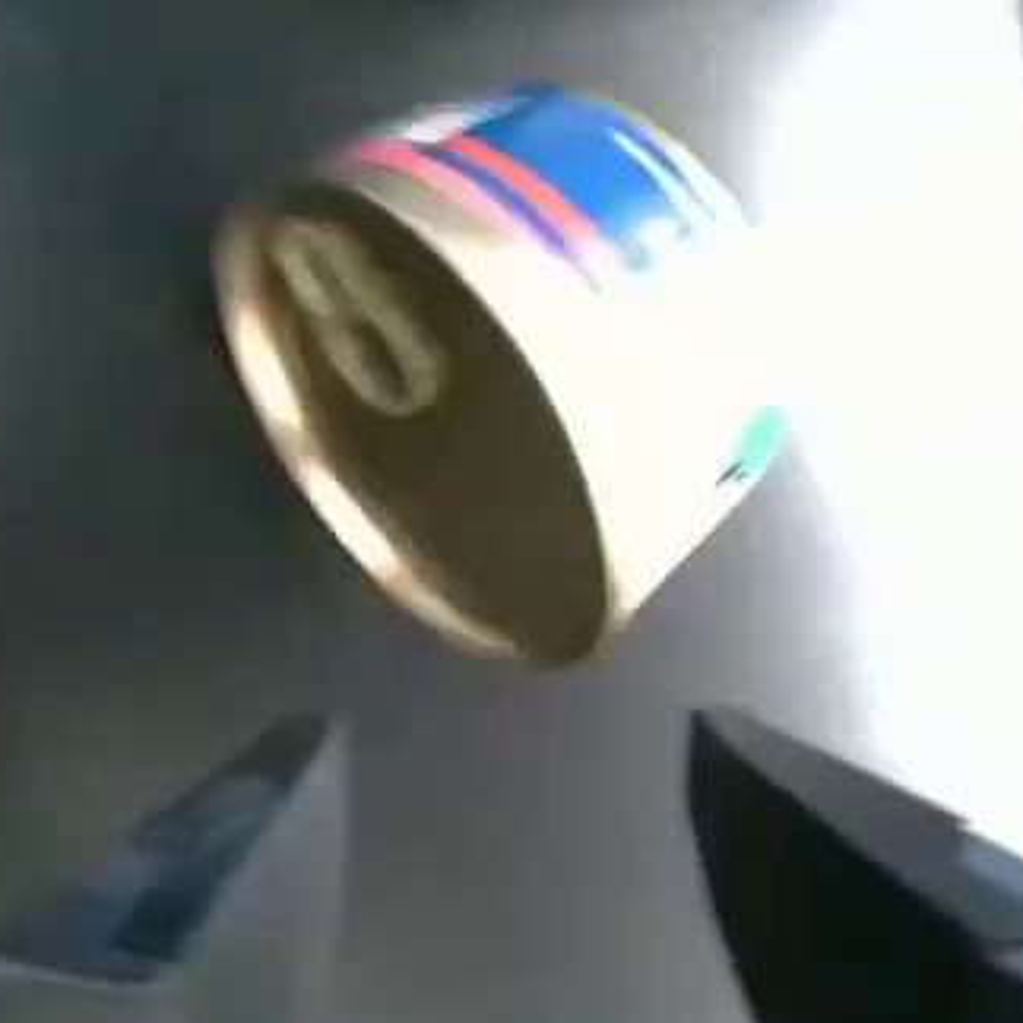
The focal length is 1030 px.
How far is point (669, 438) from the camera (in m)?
0.14
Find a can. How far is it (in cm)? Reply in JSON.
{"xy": [492, 289], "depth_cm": 13.0}
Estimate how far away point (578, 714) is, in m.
0.23
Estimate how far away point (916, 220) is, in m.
0.28
